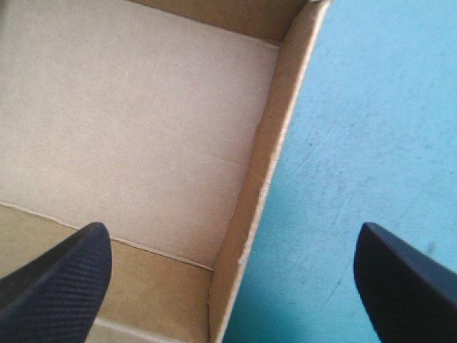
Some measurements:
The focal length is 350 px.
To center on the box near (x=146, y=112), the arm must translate left.
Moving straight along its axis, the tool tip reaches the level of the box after 6.4 in.
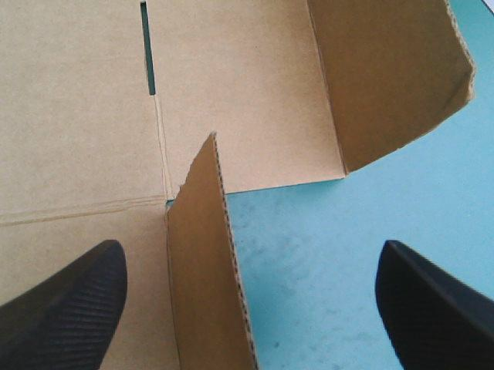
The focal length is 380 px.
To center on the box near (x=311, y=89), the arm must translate right.
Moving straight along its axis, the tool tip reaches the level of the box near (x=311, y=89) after 5.3 in.
